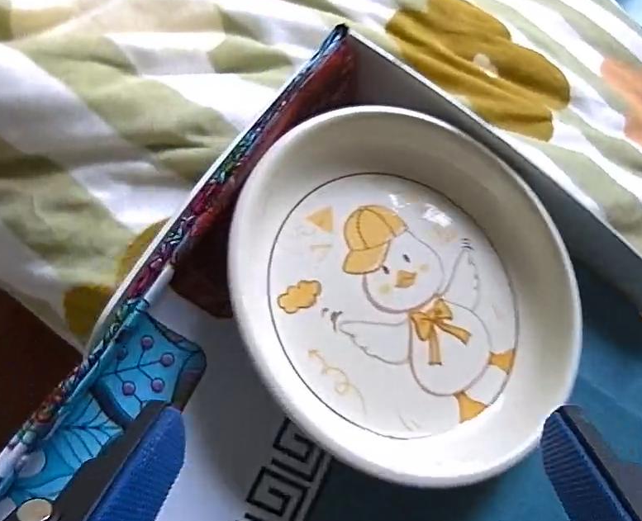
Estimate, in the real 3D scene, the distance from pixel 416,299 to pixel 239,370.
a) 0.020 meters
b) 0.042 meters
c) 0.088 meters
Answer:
c) 0.088 meters
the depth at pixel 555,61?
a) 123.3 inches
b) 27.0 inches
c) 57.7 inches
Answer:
b) 27.0 inches
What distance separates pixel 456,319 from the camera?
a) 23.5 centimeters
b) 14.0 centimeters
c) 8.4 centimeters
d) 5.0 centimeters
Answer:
a) 23.5 centimeters
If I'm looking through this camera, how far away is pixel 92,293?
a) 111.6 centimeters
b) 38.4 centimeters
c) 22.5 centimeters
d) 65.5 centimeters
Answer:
b) 38.4 centimeters
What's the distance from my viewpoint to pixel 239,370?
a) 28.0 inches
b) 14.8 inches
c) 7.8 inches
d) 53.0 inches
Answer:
c) 7.8 inches
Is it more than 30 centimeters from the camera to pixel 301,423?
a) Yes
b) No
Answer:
b) No
